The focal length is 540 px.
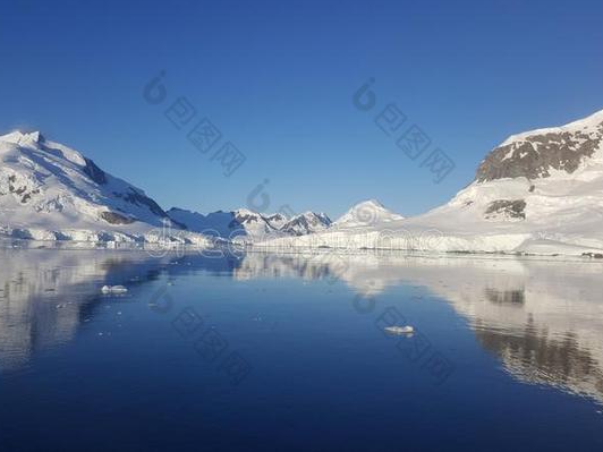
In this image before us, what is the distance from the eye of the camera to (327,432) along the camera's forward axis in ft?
45.6

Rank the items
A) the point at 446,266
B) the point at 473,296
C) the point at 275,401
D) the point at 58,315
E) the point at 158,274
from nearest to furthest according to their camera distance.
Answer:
1. the point at 275,401
2. the point at 58,315
3. the point at 473,296
4. the point at 158,274
5. the point at 446,266

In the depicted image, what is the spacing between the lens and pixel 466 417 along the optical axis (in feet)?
50.5

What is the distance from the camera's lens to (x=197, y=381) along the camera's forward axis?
17890 mm

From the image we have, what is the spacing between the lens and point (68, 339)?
23058mm

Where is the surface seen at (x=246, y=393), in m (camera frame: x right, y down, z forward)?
(-1.70, 5.17, 16.72)

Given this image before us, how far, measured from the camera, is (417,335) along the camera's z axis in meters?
26.5

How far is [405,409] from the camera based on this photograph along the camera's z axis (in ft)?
52.0

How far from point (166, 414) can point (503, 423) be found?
923 cm

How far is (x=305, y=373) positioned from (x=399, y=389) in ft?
11.1

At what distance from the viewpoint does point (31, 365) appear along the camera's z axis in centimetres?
1852

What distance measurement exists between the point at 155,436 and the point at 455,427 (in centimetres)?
777

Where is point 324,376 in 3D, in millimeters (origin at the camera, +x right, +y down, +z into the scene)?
(809, 5266, 18975)

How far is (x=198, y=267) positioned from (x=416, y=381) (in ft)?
184

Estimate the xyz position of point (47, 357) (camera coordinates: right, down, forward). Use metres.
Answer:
(-9.32, 4.82, 19.78)

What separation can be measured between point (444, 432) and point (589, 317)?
23001 millimetres

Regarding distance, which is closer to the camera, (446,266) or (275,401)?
(275,401)

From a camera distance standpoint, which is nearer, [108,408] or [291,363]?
[108,408]

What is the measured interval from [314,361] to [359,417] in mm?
5974

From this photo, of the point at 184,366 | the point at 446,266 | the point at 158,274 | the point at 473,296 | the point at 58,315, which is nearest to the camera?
the point at 184,366

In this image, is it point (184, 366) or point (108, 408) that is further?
point (184, 366)

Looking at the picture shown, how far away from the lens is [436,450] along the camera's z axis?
13029mm

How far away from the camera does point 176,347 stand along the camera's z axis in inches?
895
